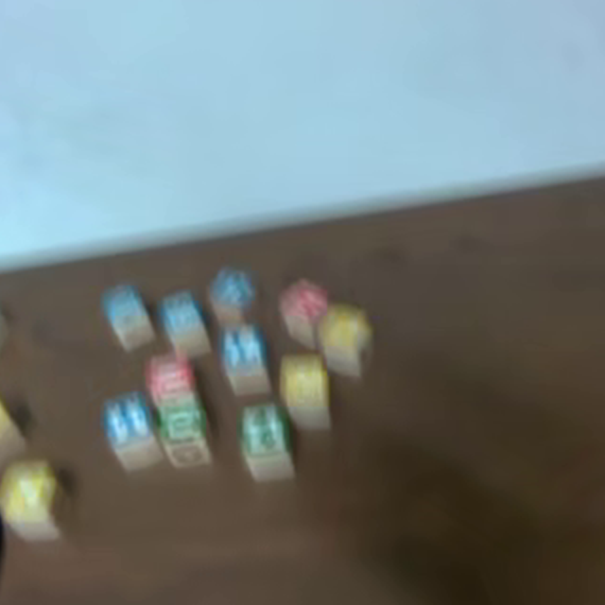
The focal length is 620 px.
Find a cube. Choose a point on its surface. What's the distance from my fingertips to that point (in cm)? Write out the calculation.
Where the fingertips would meet: at (289, 515), depth ~ 9.5 cm
Cube: at (265, 435), depth ~ 41.6 cm
Ahead = object depth - fingertip depth = 41.6 - 9.5 = 32.1 cm
Right of the fingertips ~ -1.7 cm
Down from the fingertips ~ 6.4 cm
Total distance = sqrt(ahead**2 + right**2 + down**2) = sqrt(32.1**2 + (-1.7)**2 + 6.4**2) = 32.8 cm
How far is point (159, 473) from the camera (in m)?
0.440
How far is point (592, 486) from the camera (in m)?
0.394
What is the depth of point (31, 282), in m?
0.620
